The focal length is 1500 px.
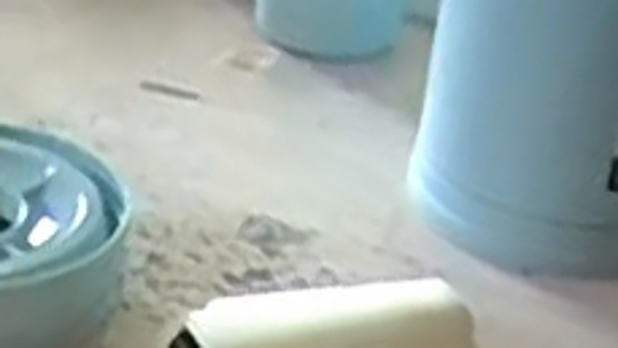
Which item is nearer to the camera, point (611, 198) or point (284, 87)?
point (611, 198)

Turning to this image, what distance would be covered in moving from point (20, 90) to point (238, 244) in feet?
0.657

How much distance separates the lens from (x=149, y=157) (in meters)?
0.847

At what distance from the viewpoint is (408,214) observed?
78.2cm

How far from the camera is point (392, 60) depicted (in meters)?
0.999

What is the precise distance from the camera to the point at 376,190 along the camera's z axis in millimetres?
796

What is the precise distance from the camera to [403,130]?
86.5cm

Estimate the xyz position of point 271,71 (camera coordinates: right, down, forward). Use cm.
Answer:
(-2.3, -6.3, 92.5)

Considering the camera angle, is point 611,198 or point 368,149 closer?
point 611,198

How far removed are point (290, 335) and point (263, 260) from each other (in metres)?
0.104

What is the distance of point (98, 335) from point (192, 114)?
0.227 meters

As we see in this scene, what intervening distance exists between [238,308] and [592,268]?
0.203 m

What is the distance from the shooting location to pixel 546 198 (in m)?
0.751

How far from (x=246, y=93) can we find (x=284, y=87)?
2.4 cm

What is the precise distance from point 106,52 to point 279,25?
12.4 centimetres

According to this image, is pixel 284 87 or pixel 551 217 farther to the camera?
pixel 284 87

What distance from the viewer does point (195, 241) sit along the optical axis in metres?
0.758

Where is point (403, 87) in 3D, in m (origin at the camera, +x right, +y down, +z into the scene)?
(0.063, -0.058, 1.005)

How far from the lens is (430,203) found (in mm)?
779

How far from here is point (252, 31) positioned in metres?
0.999

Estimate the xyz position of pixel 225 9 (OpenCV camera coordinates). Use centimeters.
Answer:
(-5.8, -11.4, 103.8)
